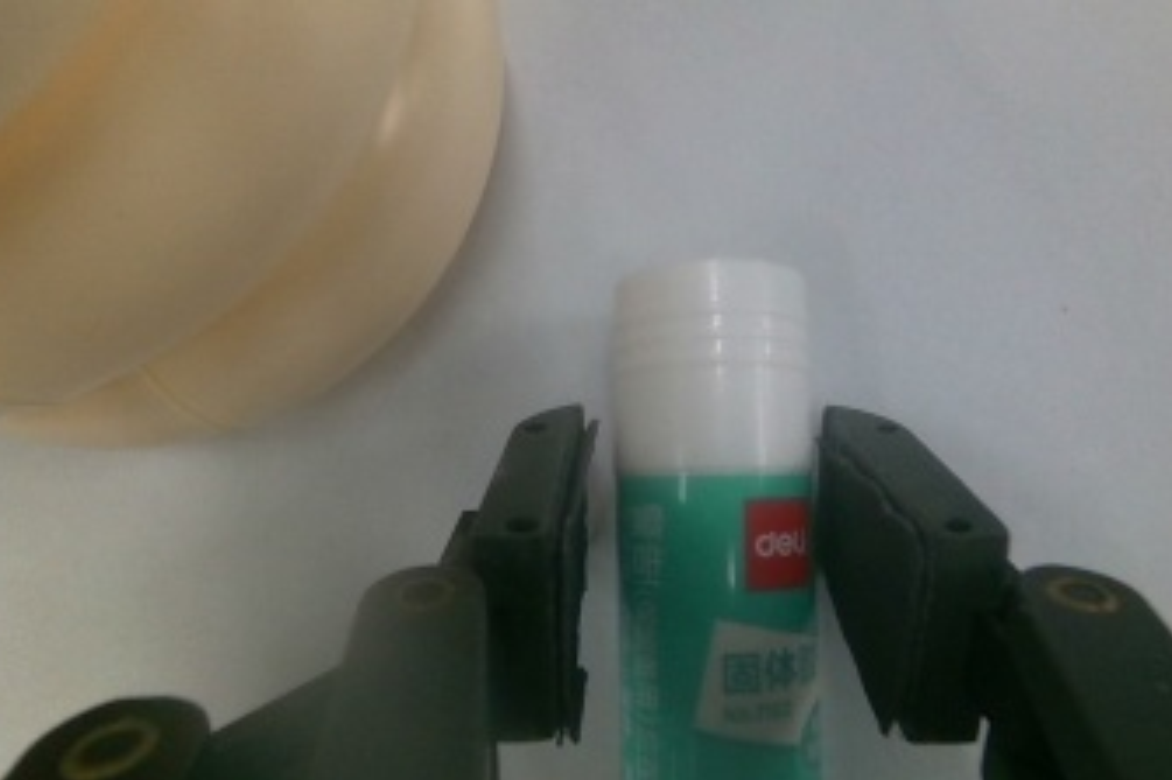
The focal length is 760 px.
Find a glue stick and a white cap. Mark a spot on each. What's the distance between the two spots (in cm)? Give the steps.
Glue stick: pixel (722, 774), depth ≈ 7.2 cm
White cap: pixel (711, 316), depth ≈ 7.6 cm
Offset across the image ≈ 4.4 cm
Depth offset = 7.6 − 7.2 = 0.4 cm
Straight-line distance = √(offset across the image² + depth offset²) = √(4.4² + 0.4²) = 4.4 cm
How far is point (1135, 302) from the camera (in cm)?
10.9
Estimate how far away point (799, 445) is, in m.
0.078
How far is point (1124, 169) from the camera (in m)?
0.111
